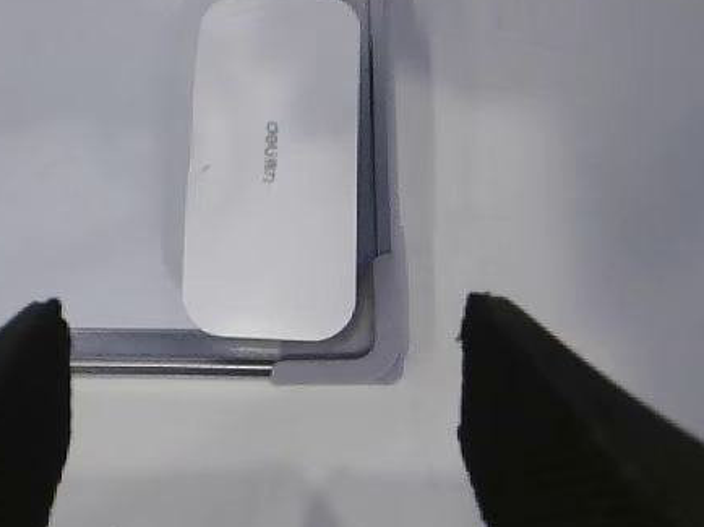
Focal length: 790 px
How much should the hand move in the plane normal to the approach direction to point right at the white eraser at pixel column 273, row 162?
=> 0.008 m to the right, 0.041 m down
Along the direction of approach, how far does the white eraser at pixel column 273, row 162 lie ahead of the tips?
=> 0.167 m
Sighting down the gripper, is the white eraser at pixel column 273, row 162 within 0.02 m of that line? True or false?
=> false
